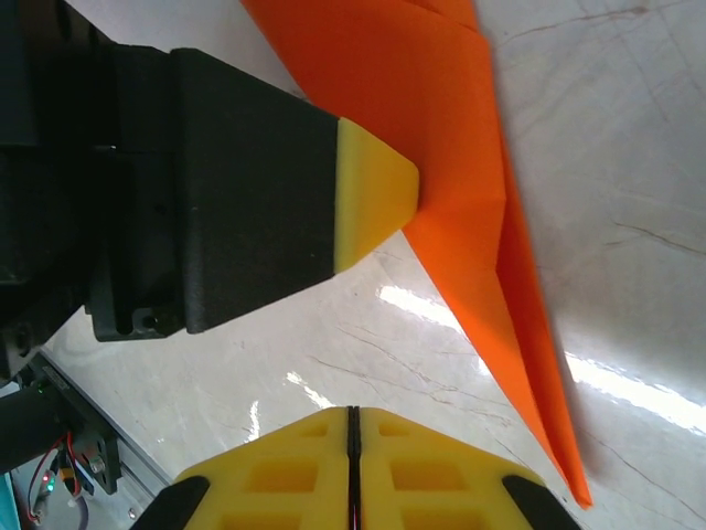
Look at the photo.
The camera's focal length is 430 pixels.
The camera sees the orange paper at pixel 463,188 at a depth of 12 cm.
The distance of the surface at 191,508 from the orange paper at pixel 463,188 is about 10 cm.
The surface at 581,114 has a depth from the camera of 10 cm.
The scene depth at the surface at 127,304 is 10 cm.
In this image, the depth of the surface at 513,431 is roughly 13 cm.
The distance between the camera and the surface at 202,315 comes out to 9 cm.
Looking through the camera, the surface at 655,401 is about 10 cm away.
